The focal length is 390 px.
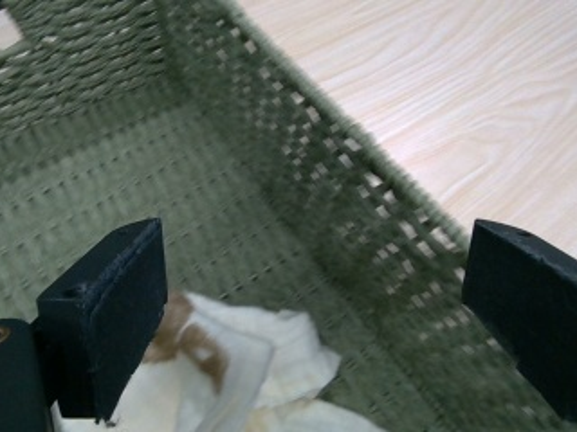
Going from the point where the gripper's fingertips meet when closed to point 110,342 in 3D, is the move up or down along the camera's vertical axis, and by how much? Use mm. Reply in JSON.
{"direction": "down", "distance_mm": 17}

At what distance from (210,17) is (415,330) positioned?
0.638 feet

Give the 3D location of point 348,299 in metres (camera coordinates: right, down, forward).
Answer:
(0.037, 0.052, 0.244)

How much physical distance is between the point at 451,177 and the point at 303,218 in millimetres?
133

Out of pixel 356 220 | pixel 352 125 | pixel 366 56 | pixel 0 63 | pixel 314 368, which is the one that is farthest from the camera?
pixel 366 56

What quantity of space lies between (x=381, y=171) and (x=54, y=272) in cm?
20.6

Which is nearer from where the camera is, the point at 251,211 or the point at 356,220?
the point at 356,220

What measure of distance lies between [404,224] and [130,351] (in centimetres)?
11.7

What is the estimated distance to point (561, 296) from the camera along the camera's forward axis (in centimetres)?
7.0

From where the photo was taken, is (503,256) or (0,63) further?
(0,63)

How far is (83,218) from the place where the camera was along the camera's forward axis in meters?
0.256

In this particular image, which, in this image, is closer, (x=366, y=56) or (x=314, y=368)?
(x=314, y=368)

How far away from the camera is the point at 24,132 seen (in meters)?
0.281

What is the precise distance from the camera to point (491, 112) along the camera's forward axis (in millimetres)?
334

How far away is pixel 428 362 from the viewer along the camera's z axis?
20.2cm

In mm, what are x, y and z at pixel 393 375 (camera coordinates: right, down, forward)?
(61, 93, 228)

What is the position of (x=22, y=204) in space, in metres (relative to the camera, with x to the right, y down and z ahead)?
(-0.179, -0.008, 0.257)

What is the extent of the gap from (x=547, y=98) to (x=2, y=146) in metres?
0.444

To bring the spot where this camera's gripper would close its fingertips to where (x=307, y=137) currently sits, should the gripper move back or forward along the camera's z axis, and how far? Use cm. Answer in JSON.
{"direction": "forward", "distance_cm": 7.5}

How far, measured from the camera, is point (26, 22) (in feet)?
0.742

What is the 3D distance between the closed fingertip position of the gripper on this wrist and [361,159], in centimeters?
6.3

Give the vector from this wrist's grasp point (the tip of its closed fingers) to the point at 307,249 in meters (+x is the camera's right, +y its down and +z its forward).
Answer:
(0.004, 0.015, 0.143)

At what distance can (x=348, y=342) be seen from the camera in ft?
0.767

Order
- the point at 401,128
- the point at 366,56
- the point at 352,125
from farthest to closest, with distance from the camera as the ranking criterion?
the point at 366,56, the point at 401,128, the point at 352,125

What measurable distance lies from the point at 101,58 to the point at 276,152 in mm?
156

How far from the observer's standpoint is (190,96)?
30.0cm

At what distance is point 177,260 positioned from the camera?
24.9 cm
